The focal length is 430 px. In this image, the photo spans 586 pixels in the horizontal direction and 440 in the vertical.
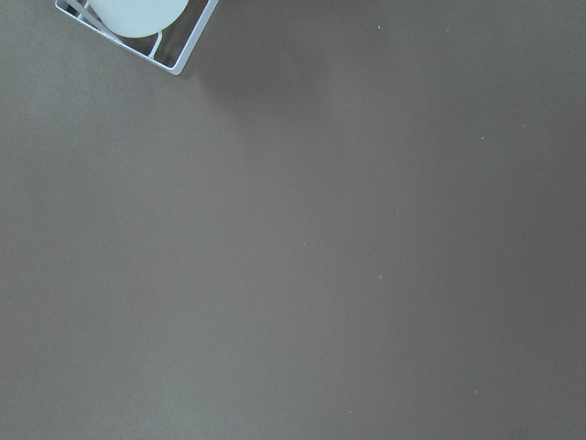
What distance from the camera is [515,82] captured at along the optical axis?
0.369 metres

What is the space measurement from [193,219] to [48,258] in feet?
0.477

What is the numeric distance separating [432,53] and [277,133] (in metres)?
0.153

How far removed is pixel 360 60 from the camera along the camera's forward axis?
0.379 meters

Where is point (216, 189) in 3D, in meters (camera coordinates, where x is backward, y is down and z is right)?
(-0.389, -0.030, -0.070)

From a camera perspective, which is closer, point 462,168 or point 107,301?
point 462,168

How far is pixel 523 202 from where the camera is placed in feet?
1.209

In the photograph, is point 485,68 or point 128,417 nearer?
point 485,68

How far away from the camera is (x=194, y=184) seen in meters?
0.391

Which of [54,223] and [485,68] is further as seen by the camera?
[54,223]

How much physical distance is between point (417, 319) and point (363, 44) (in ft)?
0.814

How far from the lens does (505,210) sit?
37.0 centimetres

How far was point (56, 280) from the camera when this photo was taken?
40.2cm

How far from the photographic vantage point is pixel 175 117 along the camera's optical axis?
39.2 cm

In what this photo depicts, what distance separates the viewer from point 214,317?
39.0 centimetres

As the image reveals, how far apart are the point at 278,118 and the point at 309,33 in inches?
3.19

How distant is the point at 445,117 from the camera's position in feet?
1.225

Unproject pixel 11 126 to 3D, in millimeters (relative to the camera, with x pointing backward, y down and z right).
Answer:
(-405, -91, -269)

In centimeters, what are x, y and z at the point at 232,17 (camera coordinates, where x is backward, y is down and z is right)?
(-38.8, -18.6, -5.6)

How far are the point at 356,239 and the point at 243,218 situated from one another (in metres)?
0.104

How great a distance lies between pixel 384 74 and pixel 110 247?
29.5 centimetres
